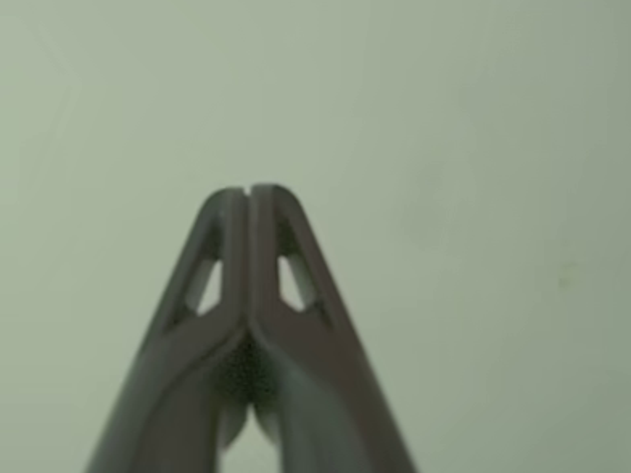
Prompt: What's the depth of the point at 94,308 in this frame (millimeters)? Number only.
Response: 700

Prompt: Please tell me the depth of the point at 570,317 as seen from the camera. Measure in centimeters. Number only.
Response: 76.7

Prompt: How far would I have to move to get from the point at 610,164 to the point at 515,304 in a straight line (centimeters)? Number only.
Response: 15.3

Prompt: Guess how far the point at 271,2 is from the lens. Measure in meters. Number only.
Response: 0.568

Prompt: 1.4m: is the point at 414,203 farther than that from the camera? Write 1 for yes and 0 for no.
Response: 0

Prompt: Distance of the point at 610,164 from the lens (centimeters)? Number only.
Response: 68.1

